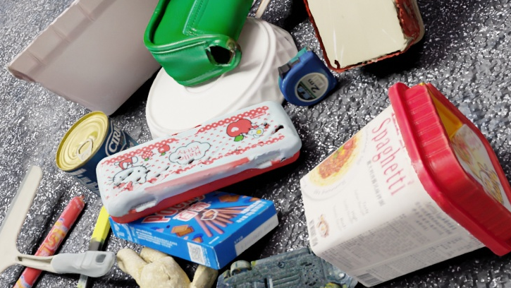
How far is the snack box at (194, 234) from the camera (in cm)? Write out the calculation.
Endpoints: (123, 239), (271, 201)
Real span ≈ 14.9 cm
Span in pixels = √((271 − 123)² + (239 − 201)²) = 153 px
Focal length ≈ 650 px
Distance from the camera = focal length × real span ÷ span in pixels = 650 × 14.9 ÷ 153 = 63.3 cm
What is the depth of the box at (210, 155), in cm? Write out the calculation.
Endpoints: (100, 196), (294, 126)
Real span ≈ 20.3 cm
Span in pixels = √((294 − 100)² + (196 − 126)²) = 206 px
Distance from the camera = focal length × real span ÷ span in pixels = 650 × 20.3 ÷ 206 = 64.1 cm
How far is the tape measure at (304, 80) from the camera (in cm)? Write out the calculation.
Endpoints: (284, 98), (325, 65)
Real span ≈ 5.4 cm
Span in pixels = √((325 − 284)² + (98 − 65)²) = 53 px
Distance from the camera = focal length × real span ÷ span in pixels = 650 × 5.4 ÷ 53 = 66.2 cm
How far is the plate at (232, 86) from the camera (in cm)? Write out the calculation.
Endpoints: (148, 94), (297, 50)
Real span ≈ 18.2 cm
Span in pixels = √((297 − 148)² + (94 − 50)²) = 155 px
Distance from the camera = focal length × real span ÷ span in pixels = 650 × 18.2 ÷ 155 = 76.3 cm
